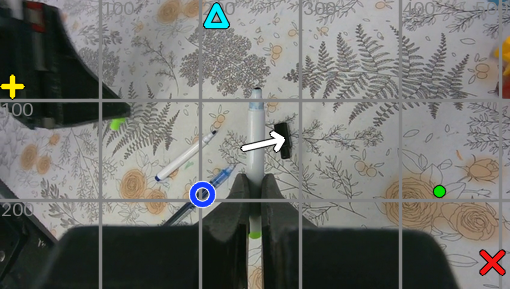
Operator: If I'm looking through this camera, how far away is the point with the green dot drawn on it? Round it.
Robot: approx. 20 cm
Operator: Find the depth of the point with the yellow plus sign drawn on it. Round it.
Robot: approx. 20 cm
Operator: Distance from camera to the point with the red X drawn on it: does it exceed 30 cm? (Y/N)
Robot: N
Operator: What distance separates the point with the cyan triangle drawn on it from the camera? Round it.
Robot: approx. 32 cm
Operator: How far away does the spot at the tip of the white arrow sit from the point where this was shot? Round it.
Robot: approx. 24 cm
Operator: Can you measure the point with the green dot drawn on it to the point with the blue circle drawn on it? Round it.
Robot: approx. 21 cm
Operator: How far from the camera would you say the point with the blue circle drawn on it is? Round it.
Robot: approx. 26 cm
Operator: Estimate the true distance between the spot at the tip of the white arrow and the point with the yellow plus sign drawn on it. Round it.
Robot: approx. 22 cm
